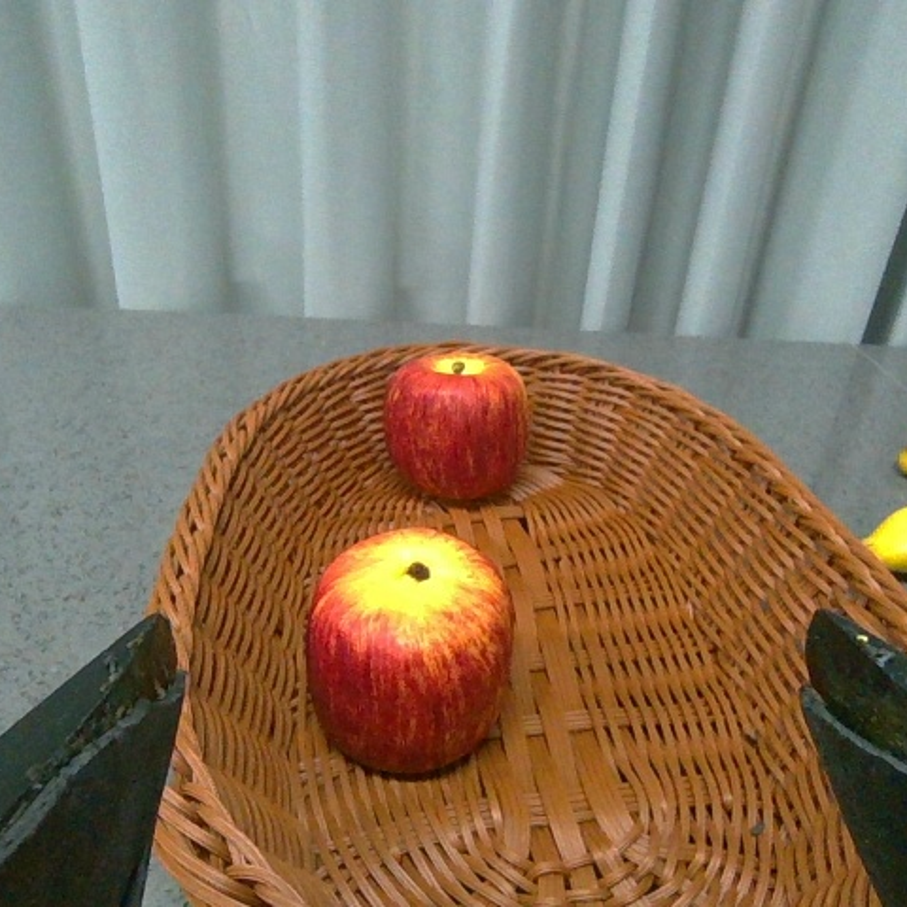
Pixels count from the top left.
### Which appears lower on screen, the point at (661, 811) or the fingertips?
The point at (661, 811)

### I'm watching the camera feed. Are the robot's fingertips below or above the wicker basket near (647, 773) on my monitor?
Above

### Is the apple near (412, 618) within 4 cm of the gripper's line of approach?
No

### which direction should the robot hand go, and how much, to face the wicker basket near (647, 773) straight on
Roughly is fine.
7 cm right, 14 cm down

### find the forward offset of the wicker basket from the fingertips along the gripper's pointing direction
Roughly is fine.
8 cm

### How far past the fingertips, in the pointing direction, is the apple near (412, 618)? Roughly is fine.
9 cm

